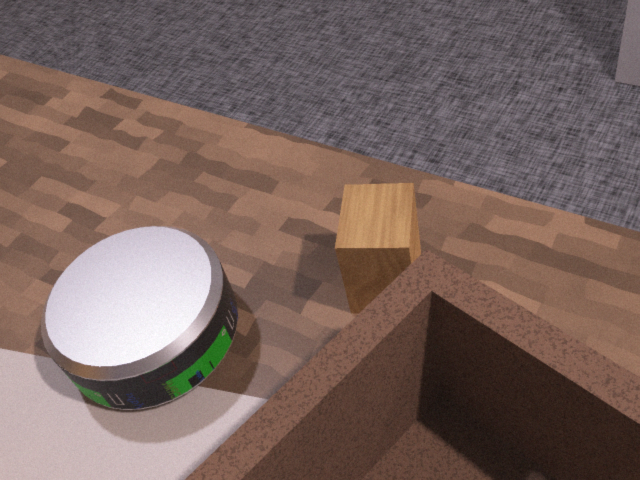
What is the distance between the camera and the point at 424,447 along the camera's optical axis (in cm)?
27.9

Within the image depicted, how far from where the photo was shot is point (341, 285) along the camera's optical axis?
34.2cm

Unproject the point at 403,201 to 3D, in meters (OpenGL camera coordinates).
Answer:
(0.036, 0.017, -0.305)

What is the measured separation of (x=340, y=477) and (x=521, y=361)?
0.082m

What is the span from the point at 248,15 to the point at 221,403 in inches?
67.76

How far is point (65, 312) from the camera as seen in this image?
315 millimetres

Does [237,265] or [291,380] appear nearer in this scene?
[291,380]

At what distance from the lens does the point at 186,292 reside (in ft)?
1.017

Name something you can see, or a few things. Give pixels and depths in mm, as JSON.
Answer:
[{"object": "block", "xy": [375, 238], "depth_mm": 294}]

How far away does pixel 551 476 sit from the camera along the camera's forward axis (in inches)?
10.35

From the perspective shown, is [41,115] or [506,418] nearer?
[506,418]

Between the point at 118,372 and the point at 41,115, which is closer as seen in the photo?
the point at 118,372

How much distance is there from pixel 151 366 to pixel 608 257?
0.690ft

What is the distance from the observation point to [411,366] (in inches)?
10.12

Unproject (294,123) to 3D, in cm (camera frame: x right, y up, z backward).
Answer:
(-5.6, 25.7, -155.9)

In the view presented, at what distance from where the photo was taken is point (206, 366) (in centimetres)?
31.2

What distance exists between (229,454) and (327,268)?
0.150 m

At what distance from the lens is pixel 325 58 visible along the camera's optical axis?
66.86 inches
